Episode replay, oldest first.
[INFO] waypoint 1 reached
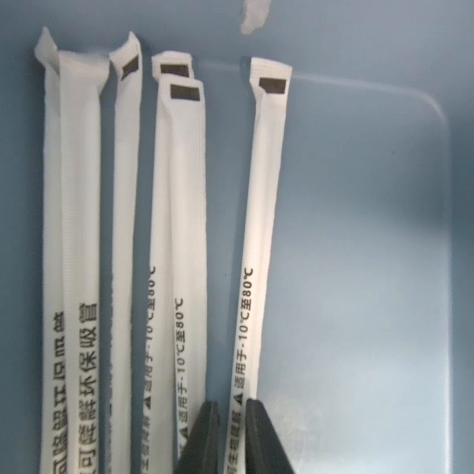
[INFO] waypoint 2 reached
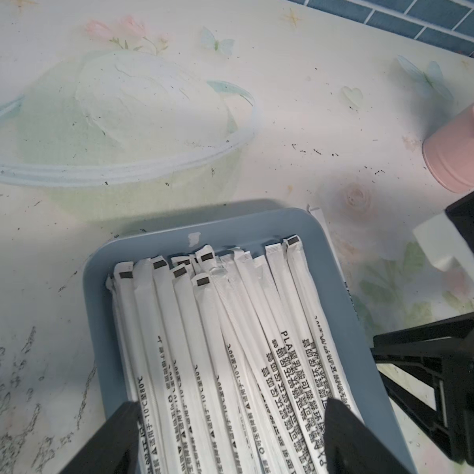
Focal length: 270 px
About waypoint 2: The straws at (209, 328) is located 4.2 inches from the end effector's fingertips.
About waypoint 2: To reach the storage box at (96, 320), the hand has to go left.
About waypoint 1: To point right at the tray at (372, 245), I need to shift 2.3 inches to the right and 1.6 inches up.
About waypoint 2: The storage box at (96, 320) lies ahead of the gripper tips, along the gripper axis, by 3.1 inches.
